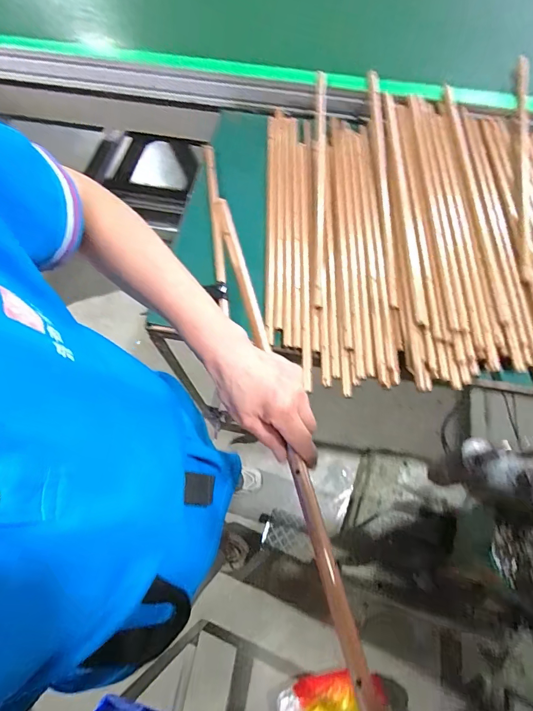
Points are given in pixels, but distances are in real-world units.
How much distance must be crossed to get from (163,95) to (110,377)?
103.3 cm

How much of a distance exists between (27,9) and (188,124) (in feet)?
2.052

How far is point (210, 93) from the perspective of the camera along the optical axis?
100.0 centimetres

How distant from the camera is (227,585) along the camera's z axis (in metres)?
1.156

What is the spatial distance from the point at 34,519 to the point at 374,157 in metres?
0.927

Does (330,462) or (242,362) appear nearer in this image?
(242,362)

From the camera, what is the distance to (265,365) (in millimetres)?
374

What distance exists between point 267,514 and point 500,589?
659 millimetres

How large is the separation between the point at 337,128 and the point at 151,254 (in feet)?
2.446

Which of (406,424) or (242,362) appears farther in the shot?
(406,424)

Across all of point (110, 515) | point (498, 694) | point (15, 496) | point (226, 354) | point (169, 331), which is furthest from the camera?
point (498, 694)

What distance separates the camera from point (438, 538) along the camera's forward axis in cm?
99.6

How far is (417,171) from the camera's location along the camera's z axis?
94.0 centimetres

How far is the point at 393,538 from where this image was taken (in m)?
1.042

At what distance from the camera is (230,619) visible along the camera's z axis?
1.110 m

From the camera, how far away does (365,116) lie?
0.943m

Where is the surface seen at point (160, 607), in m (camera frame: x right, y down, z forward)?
(-0.107, 0.257, 0.386)

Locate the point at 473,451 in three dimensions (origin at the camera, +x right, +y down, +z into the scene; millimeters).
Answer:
(214, 100, 388)

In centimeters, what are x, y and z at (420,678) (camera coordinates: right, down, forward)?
(44.2, 92.4, 105.2)

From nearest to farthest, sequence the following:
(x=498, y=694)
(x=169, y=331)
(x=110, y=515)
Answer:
(x=110, y=515) → (x=169, y=331) → (x=498, y=694)

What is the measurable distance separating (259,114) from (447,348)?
0.721 metres

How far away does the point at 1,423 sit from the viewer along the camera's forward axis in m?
0.196
